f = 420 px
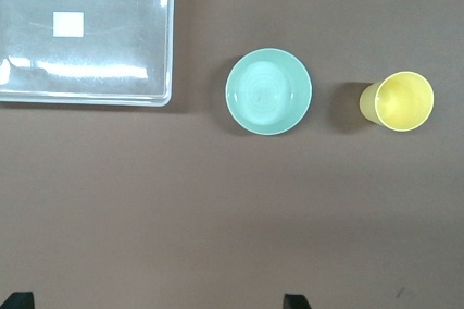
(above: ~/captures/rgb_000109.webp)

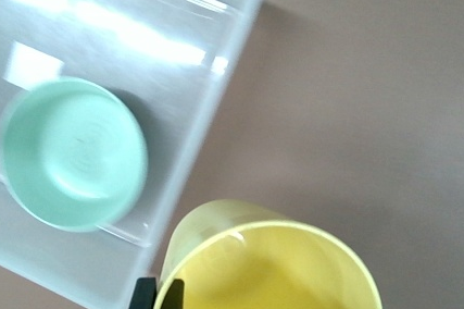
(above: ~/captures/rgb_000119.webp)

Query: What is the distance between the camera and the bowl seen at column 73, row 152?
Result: About 37.7 centimeters.
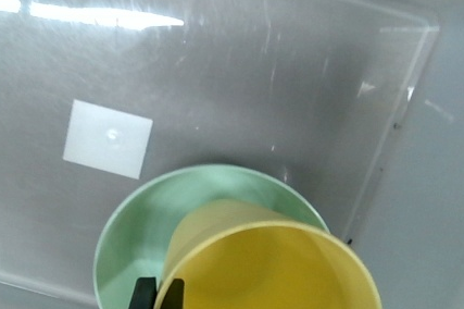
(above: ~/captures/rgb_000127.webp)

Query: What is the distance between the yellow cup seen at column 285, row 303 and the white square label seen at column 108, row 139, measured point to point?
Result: About 12.8 centimeters.
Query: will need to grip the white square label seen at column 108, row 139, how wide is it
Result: About 4.6 centimeters.
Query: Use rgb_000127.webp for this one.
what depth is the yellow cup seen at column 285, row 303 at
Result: About 20.1 centimeters.
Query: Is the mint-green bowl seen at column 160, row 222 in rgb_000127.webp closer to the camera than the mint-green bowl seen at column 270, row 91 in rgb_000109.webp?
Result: Yes.
